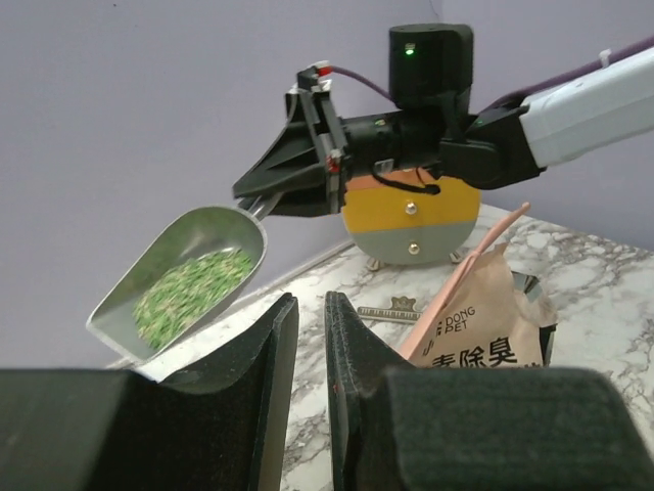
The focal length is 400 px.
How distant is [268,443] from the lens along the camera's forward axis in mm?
83

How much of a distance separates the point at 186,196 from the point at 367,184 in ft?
0.972

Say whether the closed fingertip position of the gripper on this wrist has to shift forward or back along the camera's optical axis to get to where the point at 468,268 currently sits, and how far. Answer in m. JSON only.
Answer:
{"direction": "forward", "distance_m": 0.134}

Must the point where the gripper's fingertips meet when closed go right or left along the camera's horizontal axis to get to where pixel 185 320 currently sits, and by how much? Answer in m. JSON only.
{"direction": "left", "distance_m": 0.093}

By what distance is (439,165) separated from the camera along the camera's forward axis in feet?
1.183

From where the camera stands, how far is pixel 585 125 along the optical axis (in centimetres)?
29.5

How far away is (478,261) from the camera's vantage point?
29.7 centimetres

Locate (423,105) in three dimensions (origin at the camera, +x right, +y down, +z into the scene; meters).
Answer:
(0.083, -0.130, 0.358)

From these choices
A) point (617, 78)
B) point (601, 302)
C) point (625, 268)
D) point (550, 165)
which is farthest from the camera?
point (625, 268)

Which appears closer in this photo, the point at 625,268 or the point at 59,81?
the point at 59,81

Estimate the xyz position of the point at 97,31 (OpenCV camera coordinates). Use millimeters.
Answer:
(-301, -284, 512)

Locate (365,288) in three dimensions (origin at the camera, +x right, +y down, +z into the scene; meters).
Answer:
(0.062, 0.068, 0.725)

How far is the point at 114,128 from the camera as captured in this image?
0.560 metres

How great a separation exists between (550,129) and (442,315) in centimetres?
16.7

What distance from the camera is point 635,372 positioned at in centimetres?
48.7

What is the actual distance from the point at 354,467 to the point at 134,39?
24.96 inches

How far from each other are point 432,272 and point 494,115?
0.420 meters

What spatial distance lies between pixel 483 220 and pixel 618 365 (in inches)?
16.28

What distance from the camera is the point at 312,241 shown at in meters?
0.836

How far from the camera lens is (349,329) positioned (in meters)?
0.103

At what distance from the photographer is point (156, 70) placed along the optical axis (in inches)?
22.25

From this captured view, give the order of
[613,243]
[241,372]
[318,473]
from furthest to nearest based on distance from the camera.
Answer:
[613,243]
[318,473]
[241,372]

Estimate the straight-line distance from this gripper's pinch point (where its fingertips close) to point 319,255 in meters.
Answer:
0.697

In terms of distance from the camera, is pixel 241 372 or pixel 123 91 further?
pixel 123 91

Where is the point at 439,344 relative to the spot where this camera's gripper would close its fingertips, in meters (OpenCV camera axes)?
(0.087, 0.050, 0.144)

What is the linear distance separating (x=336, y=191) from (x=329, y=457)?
1.018 feet

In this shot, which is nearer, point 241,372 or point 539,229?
point 241,372
